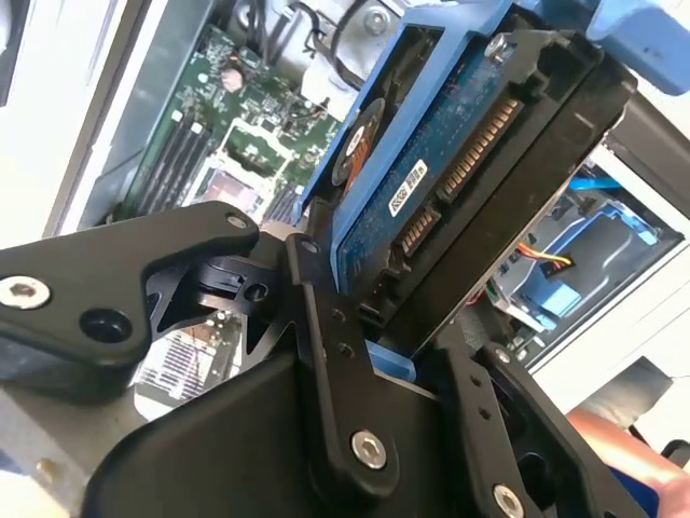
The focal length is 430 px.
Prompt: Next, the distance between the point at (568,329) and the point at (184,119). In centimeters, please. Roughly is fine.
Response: about 41 cm

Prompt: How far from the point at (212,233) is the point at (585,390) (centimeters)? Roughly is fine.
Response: about 72 cm

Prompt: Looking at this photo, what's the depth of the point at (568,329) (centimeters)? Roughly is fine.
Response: about 38 cm

